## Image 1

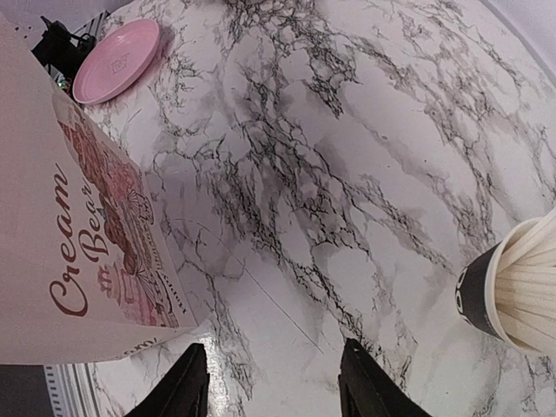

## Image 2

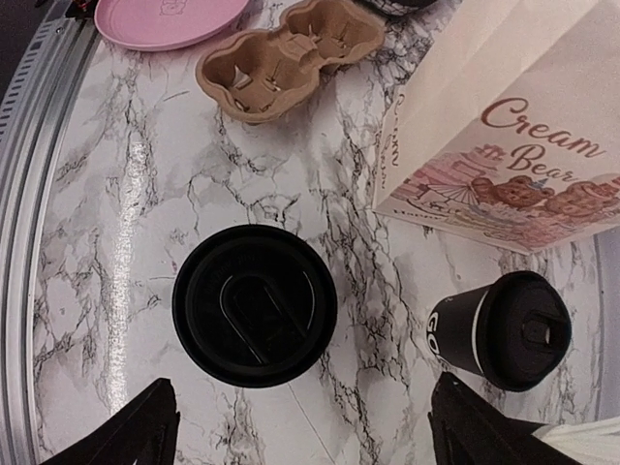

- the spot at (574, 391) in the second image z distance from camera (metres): 0.31
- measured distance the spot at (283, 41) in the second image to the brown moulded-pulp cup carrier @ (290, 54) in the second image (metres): 0.02
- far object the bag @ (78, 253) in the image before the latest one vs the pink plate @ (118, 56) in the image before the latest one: pink plate
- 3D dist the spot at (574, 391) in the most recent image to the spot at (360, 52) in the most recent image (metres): 0.50
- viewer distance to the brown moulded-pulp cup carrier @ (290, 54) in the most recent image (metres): 0.30
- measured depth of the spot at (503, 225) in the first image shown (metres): 0.24
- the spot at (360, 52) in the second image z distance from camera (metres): 0.31
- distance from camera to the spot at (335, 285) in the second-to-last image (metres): 0.27
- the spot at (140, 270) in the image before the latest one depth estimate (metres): 0.23
